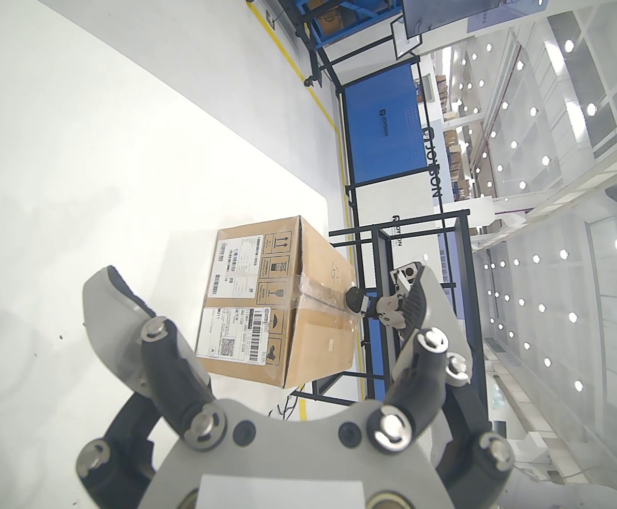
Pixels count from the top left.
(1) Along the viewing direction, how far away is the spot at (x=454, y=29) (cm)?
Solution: 277.6 centimetres
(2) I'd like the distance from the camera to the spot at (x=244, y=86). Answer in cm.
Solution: 161.8 centimetres
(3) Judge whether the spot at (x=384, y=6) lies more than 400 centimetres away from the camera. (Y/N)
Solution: N
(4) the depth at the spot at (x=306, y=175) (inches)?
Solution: 92.7 inches
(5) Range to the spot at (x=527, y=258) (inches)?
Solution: 205.3 inches
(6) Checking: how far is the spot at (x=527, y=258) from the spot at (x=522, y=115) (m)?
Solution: 2.829 metres
